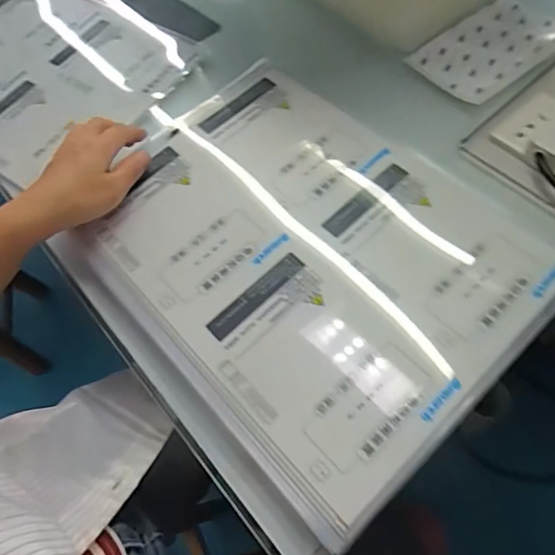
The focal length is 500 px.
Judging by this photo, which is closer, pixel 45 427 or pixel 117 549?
pixel 117 549

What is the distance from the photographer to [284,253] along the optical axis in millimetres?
434

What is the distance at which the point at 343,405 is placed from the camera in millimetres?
371

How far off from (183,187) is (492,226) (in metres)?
0.291

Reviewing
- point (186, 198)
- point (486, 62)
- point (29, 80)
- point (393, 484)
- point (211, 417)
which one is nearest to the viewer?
point (393, 484)

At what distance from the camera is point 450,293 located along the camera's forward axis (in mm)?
406

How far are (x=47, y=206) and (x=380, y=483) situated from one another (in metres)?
0.341

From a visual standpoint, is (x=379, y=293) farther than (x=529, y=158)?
No

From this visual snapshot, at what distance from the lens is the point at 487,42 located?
570 mm

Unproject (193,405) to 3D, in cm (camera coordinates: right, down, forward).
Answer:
(-6.9, 10.4, 41.0)

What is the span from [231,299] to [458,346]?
0.603ft

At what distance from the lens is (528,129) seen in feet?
1.694

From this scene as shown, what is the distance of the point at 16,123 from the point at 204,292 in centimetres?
37.3

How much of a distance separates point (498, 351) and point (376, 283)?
0.104m

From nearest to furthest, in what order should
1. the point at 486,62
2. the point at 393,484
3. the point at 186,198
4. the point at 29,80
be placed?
the point at 393,484, the point at 186,198, the point at 486,62, the point at 29,80

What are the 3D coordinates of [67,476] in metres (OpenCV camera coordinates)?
(-0.160, 0.150, 0.382)

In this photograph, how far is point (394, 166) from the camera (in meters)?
0.466

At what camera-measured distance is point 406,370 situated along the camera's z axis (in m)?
0.378

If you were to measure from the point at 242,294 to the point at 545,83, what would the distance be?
1.343ft

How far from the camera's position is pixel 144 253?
452mm

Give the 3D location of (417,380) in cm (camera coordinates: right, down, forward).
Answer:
(10.2, 7.5, 37.1)

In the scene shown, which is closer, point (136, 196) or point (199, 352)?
point (199, 352)

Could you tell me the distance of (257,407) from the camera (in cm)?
37.8
